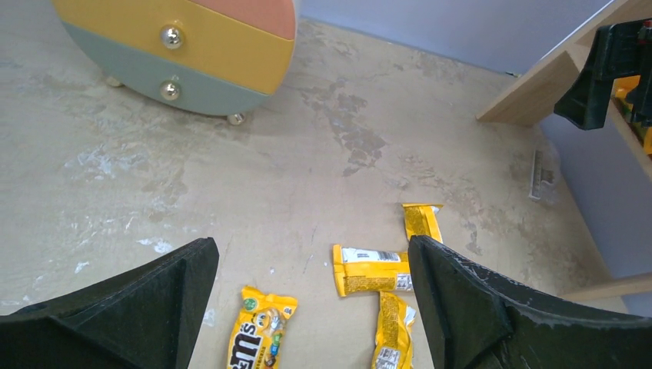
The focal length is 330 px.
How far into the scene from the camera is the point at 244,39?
32.5cm

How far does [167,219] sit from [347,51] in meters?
0.453

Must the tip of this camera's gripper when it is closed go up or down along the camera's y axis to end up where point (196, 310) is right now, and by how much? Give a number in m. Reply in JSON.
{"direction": "down", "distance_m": 0.021}

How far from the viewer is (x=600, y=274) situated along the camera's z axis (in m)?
0.648

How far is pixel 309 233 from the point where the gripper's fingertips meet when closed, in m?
0.290

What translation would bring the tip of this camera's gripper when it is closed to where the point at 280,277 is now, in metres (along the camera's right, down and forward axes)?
(-0.053, 0.083, 0.247)

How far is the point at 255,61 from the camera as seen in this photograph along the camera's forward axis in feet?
1.135

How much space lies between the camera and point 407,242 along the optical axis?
1.618ft

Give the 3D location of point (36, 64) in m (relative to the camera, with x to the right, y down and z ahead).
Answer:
(-0.350, -0.147, 0.389)

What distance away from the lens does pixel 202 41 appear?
32.8cm

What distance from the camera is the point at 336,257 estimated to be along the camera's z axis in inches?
16.78

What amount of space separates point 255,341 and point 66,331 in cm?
30.2

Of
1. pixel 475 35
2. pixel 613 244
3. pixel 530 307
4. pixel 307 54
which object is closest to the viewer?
pixel 530 307

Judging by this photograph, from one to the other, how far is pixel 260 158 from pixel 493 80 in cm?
65.9

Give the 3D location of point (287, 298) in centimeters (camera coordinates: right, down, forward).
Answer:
(-4.9, 12.5, 37.4)

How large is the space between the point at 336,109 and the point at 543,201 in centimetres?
47.4

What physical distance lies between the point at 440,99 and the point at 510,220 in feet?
0.913

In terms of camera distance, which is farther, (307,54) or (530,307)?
(307,54)

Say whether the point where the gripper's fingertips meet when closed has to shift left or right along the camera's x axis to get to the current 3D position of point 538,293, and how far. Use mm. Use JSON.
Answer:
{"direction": "right", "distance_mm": 60}

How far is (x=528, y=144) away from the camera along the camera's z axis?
2.467 feet

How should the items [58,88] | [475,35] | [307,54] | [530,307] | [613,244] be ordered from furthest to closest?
[475,35] > [613,244] > [307,54] > [58,88] > [530,307]

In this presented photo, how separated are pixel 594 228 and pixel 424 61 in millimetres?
515

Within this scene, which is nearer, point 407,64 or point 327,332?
point 327,332

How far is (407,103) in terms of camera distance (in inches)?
25.16

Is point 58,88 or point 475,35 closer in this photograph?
point 58,88

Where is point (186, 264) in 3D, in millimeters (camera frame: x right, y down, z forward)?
(-51, 27, 116)

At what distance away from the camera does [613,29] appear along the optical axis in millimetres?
299
